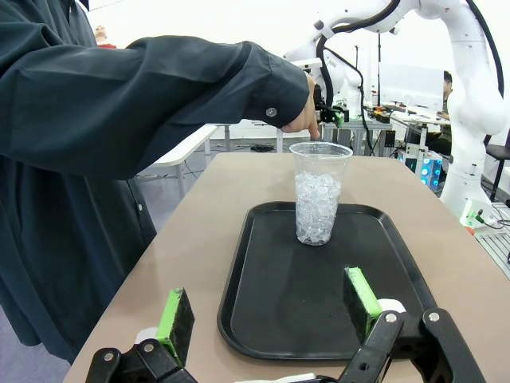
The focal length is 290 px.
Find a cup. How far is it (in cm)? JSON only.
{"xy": [319, 195], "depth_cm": 40.1}
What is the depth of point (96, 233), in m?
0.37
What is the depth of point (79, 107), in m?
0.24
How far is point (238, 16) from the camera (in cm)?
304.7
